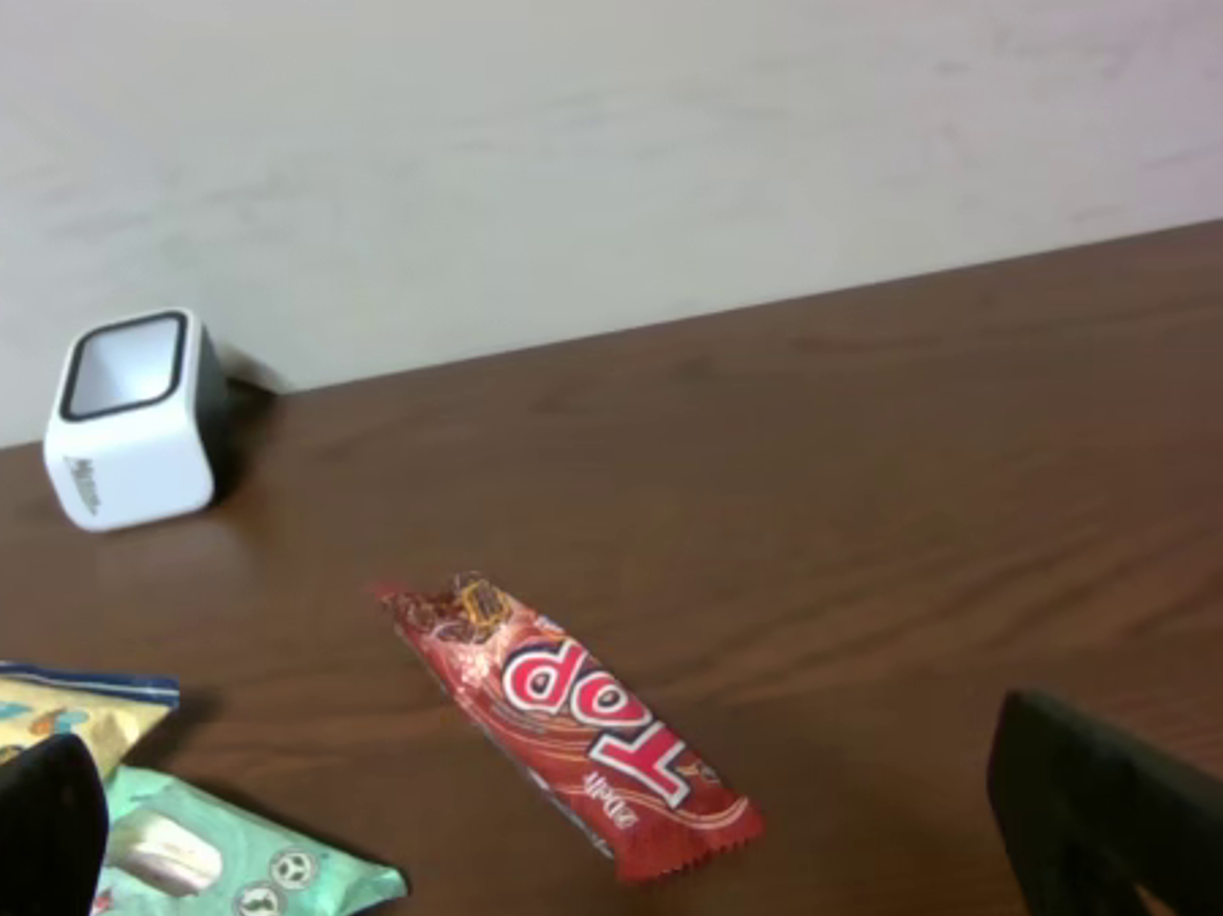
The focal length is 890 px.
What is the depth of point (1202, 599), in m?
0.320
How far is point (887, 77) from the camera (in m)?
0.521
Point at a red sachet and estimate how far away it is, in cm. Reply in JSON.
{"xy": [631, 784], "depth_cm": 27.3}
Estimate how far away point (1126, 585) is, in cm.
33.2
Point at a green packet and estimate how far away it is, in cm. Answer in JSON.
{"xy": [229, 890], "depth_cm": 25.1}
